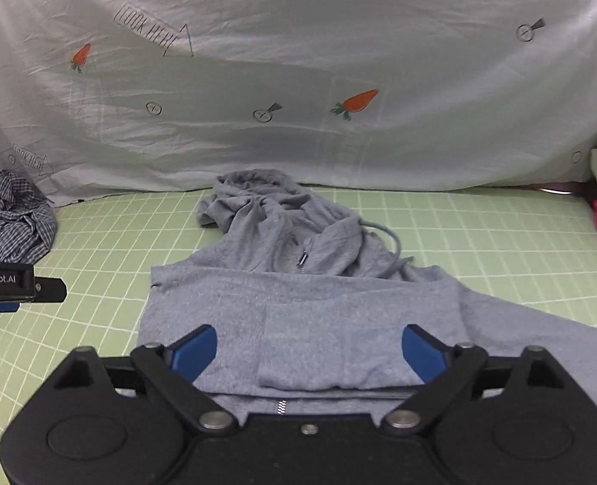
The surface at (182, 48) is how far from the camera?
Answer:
about 35.7 cm
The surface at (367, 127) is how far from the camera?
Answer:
about 43.9 cm
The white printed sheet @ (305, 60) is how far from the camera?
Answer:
about 36.6 cm
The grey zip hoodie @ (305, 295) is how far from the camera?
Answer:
about 33.1 cm
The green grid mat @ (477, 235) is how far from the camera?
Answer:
about 40.6 cm
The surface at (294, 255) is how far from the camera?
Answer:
about 37.9 cm
